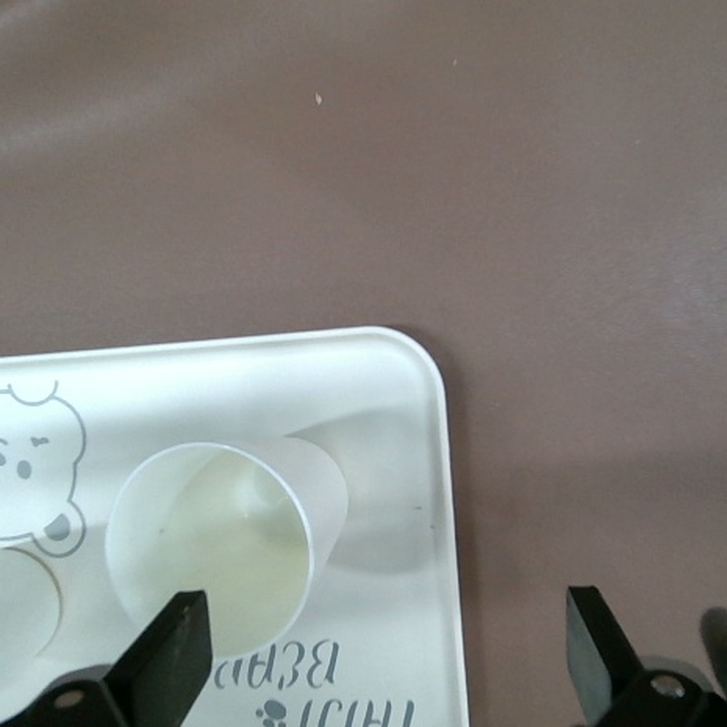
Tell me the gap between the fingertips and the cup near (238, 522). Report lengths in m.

0.148 meters.

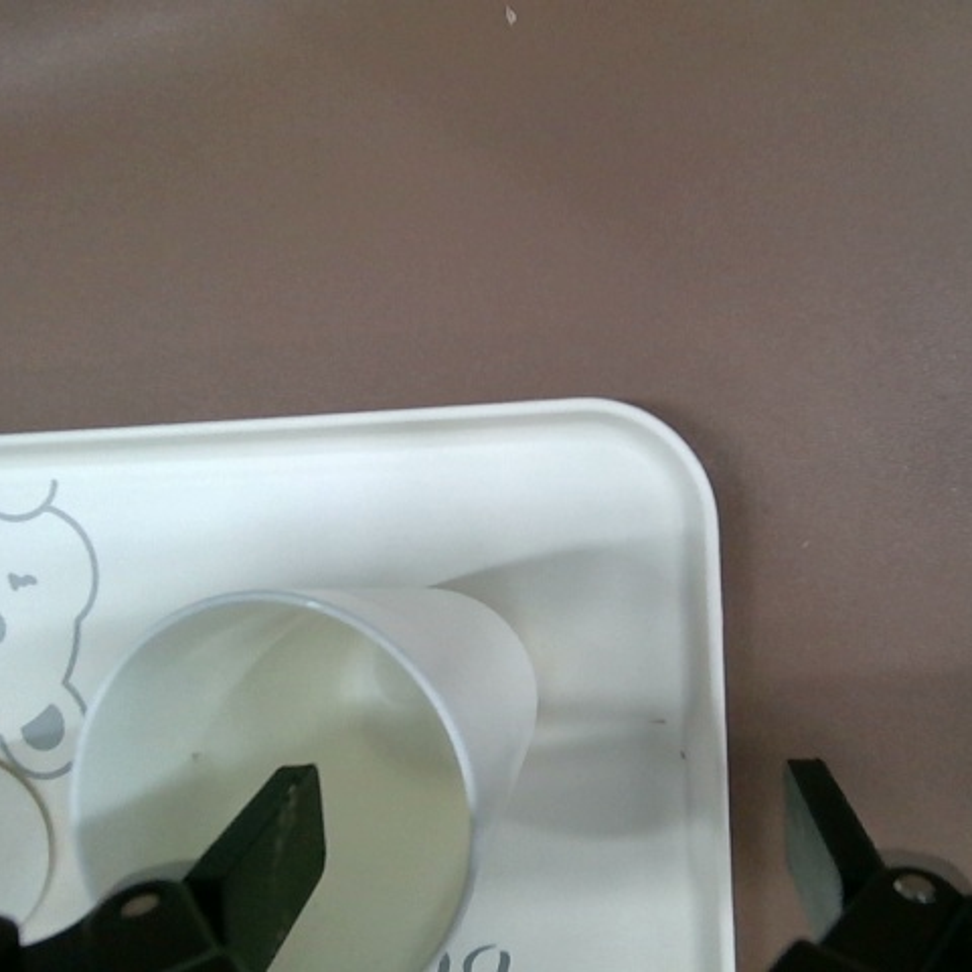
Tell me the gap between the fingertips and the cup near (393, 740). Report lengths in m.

0.070 meters.

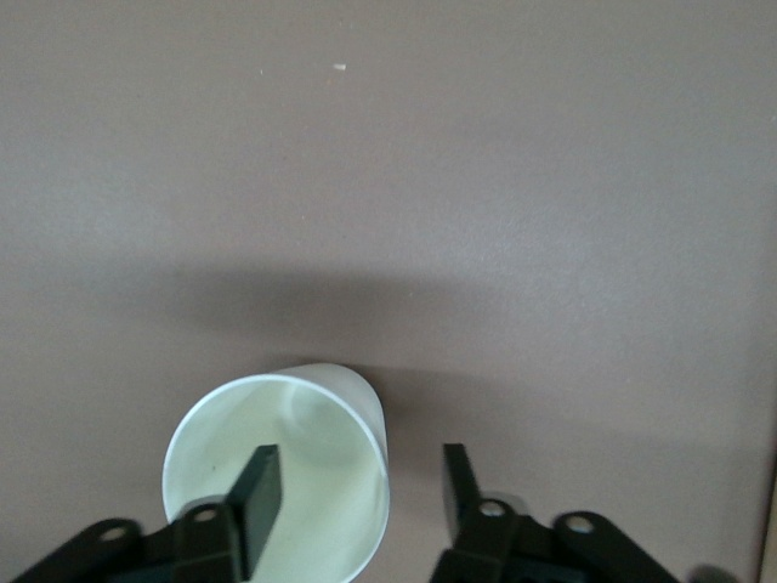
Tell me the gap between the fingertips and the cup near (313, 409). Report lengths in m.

0.071 meters.

